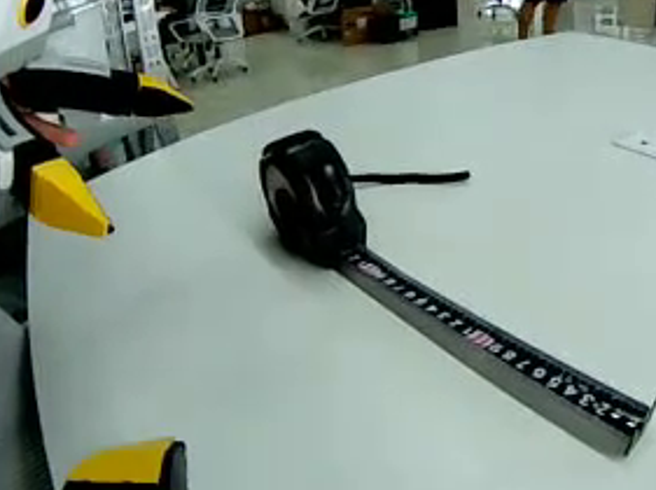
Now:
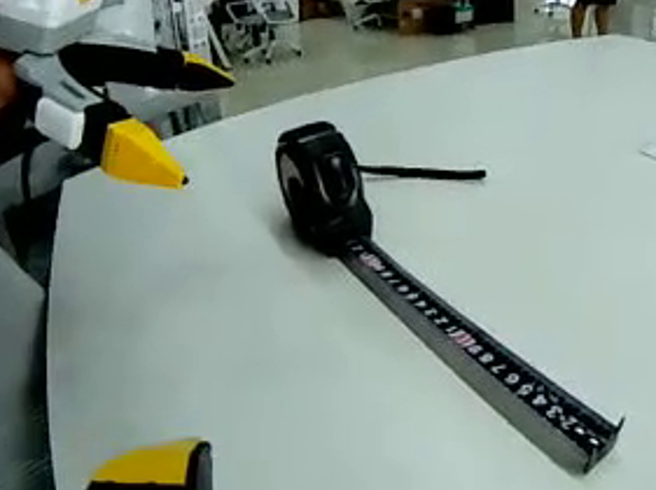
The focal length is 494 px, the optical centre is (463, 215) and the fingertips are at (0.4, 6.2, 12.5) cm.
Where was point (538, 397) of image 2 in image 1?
[568, 388]
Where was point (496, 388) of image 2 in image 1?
[522, 383]
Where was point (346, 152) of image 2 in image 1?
[337, 160]
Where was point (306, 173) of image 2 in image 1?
[298, 184]
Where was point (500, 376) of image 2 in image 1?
[526, 371]
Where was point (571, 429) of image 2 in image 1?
[606, 414]
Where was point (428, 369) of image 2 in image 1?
[441, 370]
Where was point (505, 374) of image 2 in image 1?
[531, 369]
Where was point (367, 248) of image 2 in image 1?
[365, 257]
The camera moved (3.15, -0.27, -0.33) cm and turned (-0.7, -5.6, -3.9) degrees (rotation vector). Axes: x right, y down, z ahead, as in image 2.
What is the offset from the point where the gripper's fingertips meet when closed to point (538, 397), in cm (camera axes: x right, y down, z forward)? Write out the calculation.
Same point in image 1: (568, 388)
Lens distortion: small
Without the rotation = (568, 388) rotated by (0.7, 5.6, 3.9) degrees = (607, 394)
Shift in x = 607 - 538 = 69 px
Pixels from centre = 607 - 463 = 144 px
Depth = (focal length * move right - pixels from centre * move ahead) / shift = (494 * 3.15 - 144 * (-0.33)) / 69 = (1556.1 - (-47.52)) / 69 = 1603.62 / 69 = 23.2 cm
Right of the camera ≈ 3.7 cm
Down from the camera ≈ 9.1 cm
From the fingertips = (right, down, depth) - fingertips = (3.7, 9.1, 23.2) - (0.4, 6.2, 12.5) = (3.3, 2.9, 10.7) cm
Between the fingers? no
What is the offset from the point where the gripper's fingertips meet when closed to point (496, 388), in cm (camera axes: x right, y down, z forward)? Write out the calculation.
Same point in image 1: (522, 383)
Lens distortion: small
Without the rotation = (522, 383) rotated by (0.7, 5.6, 3.9) degrees = (560, 384)
Shift in x = 560 - 496 = 64 px
Pixels from centre = 560 - 463 = 97 px
Depth = (focal length * move right - pixels from centre * move ahead) / shift = (494 * 3.15 - 97 * (-0.33)) / 64 = (1556.1 - (-32.01)) / 64 = 1588.11 / 64 = 24.8 cm
Right of the camera ≈ 1.7 cm
Down from the camera ≈ 9.1 cm
From the fingertips = (right, down, depth) - fingertips = (1.7, 9.1, 24.8) - (0.4, 6.2, 12.5) = (1.3, 2.9, 12.3) cm
Between the fingers? no
